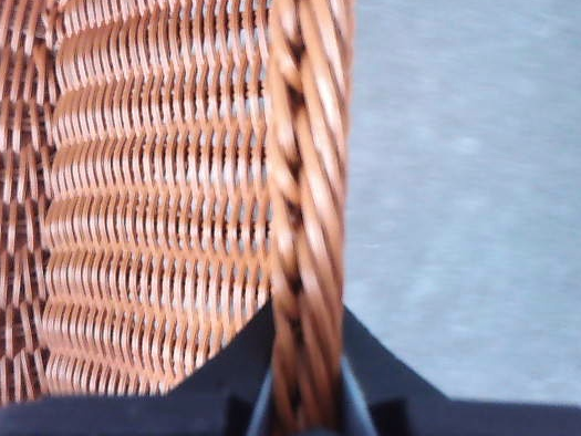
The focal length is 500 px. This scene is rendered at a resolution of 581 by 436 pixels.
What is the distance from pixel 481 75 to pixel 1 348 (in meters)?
0.292

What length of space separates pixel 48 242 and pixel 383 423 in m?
0.229

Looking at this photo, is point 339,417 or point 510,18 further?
point 510,18

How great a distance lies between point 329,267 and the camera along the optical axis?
3.59 inches

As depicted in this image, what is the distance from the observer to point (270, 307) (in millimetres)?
115

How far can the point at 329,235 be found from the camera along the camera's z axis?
91 millimetres

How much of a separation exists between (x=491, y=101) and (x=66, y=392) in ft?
0.890

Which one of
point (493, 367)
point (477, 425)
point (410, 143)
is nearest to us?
point (477, 425)

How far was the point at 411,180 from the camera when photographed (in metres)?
0.297

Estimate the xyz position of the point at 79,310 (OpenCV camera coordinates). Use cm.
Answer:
(-9.7, 4.2, 23.6)

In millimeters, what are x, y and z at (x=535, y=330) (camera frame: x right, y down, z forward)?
(133, 61, 269)

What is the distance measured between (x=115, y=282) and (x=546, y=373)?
22.4 cm

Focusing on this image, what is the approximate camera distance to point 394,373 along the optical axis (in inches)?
3.48

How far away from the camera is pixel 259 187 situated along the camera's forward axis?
0.182 metres

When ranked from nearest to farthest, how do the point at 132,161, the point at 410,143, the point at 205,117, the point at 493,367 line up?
the point at 205,117 → the point at 132,161 → the point at 493,367 → the point at 410,143

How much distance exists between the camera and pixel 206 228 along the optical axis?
0.641ft

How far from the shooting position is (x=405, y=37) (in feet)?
1.003

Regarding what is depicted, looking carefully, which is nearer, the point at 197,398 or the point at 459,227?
the point at 197,398

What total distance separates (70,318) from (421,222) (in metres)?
0.193

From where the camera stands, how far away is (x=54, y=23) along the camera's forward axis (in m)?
0.250

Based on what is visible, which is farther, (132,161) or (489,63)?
(489,63)

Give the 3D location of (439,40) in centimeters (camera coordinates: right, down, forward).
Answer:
(9.1, -10.8, 29.9)

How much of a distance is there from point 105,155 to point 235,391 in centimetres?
17.4
